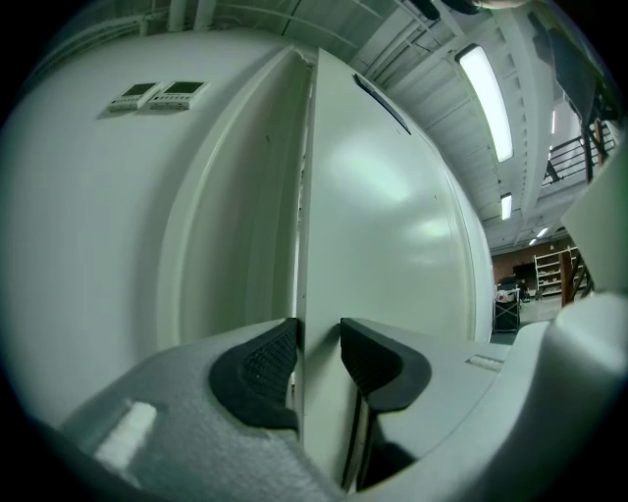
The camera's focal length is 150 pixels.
Question: How far back from the lens is point (206,136)? [millimetres] Tell me briefly.
Answer: The camera is 135 mm from point (206,136).

Question: Find the distance between point (193,171) and the camera. [millimetres] Tell me briefly.
Answer: I'd say 123 mm.

Question: distance from camera to point (218,144)? [millimetres] Tell me briefly.
Answer: About 141 mm from the camera.

Question: I'd like to know the distance between point (218,144) and point (186,214). [millimetres] Tell me briefly.
Answer: Close to 98 mm.

Question: What's the depth to point (186,214)? [millimetres] Tell me briefly.
Answer: Estimated at 114 mm.

